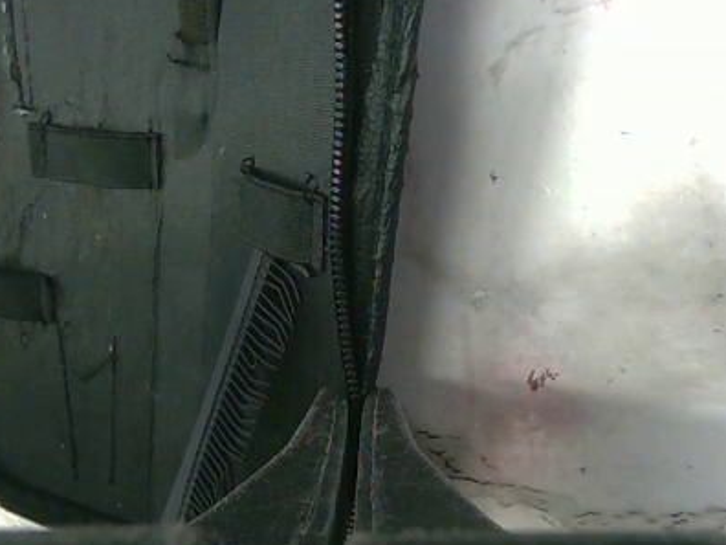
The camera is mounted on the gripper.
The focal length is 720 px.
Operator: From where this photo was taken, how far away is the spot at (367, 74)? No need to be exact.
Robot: 138 mm or so.
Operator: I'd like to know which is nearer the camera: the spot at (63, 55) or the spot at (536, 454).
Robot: That would be the spot at (536, 454).
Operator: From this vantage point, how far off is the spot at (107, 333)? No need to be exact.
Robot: 217 mm or so.
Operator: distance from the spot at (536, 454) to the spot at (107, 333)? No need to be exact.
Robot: About 132 mm.
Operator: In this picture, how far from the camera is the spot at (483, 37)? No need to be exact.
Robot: Estimated at 151 mm.
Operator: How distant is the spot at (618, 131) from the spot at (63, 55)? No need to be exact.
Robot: It comes to 151 mm.
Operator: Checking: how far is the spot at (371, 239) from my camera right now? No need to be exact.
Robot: The depth is 142 mm.
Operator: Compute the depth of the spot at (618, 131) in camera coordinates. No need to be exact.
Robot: Its depth is about 136 mm.
